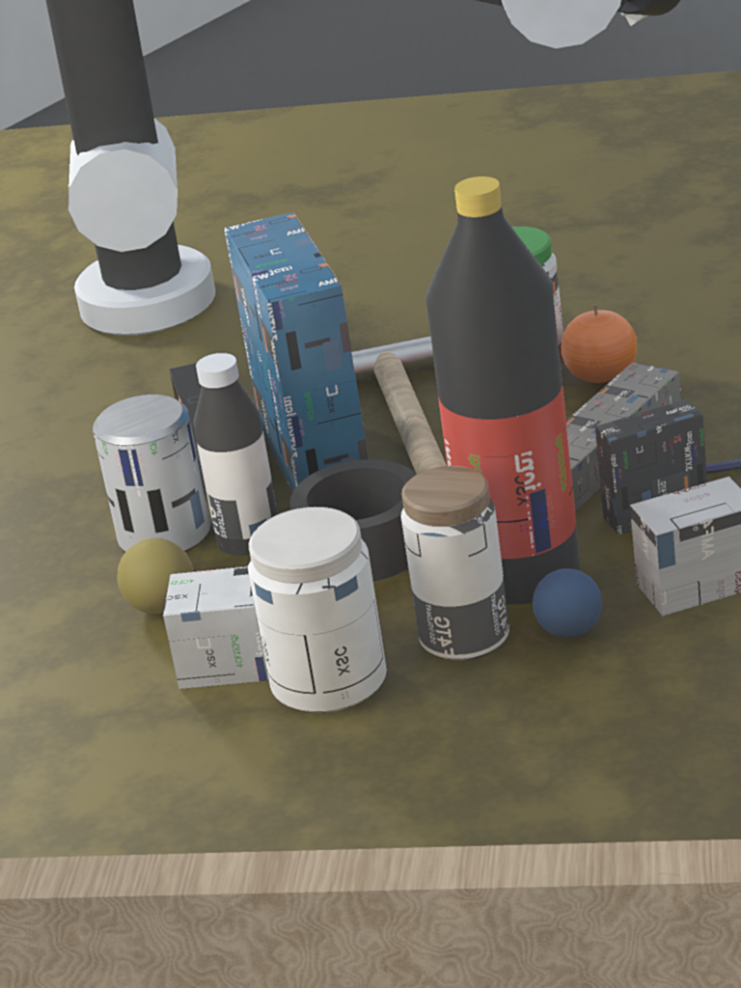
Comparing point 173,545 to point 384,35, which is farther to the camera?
point 384,35

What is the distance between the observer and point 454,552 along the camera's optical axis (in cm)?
153.4

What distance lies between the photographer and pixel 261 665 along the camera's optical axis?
1.59m

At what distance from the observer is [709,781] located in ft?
4.72

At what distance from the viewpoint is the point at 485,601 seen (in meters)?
1.56

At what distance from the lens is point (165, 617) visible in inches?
61.84

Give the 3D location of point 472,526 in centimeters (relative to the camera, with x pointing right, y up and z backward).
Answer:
(6.9, -2.2, -153.1)

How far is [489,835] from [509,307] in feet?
1.16

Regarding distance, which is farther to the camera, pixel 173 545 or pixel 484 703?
pixel 173 545

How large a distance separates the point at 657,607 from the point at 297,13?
13.676 feet

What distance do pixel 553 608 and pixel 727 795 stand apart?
20.5cm

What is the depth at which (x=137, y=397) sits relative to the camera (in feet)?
5.75

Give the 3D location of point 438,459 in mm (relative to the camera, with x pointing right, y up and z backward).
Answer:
(54, 27, -1784)

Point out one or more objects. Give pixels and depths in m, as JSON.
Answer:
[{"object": "jar", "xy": [454, 562], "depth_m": 1.539}]

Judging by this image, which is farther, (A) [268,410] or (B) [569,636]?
(A) [268,410]

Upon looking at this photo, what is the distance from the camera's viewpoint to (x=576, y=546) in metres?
1.65

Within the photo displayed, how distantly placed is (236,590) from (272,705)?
8.4cm

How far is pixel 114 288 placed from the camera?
2110 mm
